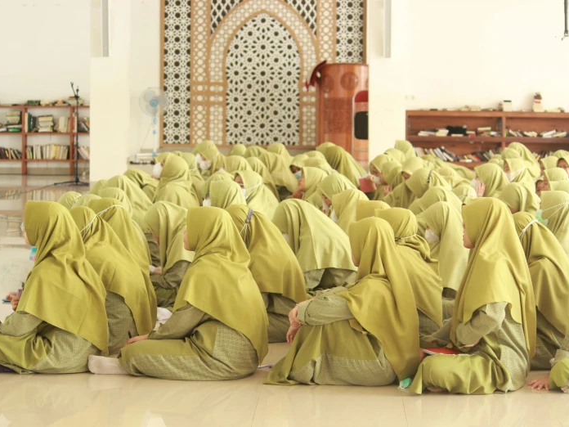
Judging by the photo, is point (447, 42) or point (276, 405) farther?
point (447, 42)

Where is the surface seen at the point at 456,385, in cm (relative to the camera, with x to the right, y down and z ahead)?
(68, 68, 322)

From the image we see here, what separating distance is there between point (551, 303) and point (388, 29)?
25.1 feet

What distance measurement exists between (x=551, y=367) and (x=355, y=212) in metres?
2.11

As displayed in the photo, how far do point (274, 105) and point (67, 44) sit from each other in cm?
405

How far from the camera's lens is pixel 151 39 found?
12058 millimetres

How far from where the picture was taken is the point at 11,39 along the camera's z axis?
13.7m

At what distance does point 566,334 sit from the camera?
11.6 feet

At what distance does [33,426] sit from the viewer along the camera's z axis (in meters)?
2.88

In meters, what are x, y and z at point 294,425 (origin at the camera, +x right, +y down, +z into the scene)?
(0.04, 0.77, 2.92)

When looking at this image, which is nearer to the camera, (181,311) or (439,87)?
(181,311)

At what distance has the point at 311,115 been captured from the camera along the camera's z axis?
12.3 meters

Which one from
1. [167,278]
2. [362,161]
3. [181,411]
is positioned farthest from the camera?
[362,161]

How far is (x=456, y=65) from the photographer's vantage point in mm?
12286

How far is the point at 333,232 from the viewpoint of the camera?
472cm

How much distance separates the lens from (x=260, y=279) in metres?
4.09

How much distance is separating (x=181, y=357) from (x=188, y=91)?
9.16 m

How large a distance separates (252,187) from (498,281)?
3.48m

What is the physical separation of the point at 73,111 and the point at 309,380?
1102 centimetres

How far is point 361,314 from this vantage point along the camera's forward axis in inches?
128

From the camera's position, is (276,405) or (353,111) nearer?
(276,405)

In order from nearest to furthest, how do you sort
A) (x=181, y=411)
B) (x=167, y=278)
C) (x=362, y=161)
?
(x=181, y=411) → (x=167, y=278) → (x=362, y=161)

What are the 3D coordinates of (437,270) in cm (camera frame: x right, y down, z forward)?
(78, 29, 413)
